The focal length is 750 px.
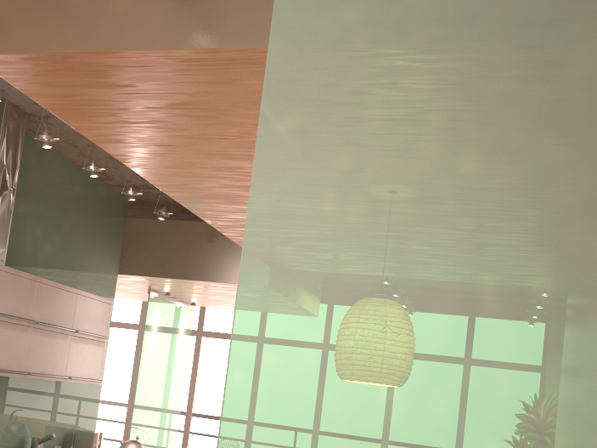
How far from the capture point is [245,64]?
2.77 meters

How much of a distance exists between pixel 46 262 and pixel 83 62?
11.7ft

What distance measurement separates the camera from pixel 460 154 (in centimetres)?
128

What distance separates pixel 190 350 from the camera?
456 inches

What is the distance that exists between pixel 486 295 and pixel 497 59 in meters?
0.39

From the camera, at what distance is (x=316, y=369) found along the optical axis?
125cm

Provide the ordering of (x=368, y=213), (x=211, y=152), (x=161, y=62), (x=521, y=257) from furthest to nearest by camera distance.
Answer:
(x=211, y=152) > (x=161, y=62) > (x=368, y=213) > (x=521, y=257)

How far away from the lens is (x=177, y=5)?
108 inches

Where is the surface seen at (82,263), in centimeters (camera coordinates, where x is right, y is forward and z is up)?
(-194, 667, -35)

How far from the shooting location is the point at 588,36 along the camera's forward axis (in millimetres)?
1280

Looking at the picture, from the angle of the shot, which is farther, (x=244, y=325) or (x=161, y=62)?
(x=161, y=62)

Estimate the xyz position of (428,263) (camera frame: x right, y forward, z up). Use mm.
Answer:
(213, 1248, -65)

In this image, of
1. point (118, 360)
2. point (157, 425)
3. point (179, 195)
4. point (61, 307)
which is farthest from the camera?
point (118, 360)

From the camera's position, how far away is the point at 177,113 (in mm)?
3316

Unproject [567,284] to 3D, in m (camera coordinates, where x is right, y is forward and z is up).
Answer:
(0.42, 1.19, -0.09)

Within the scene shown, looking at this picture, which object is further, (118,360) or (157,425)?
(118,360)

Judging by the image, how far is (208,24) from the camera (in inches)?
106

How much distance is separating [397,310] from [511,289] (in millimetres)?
182

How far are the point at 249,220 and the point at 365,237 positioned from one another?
0.21 m

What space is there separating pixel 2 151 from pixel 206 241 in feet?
8.03

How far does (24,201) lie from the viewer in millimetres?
5814

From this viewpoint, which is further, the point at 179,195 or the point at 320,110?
the point at 179,195

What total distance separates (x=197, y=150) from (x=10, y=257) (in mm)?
2610
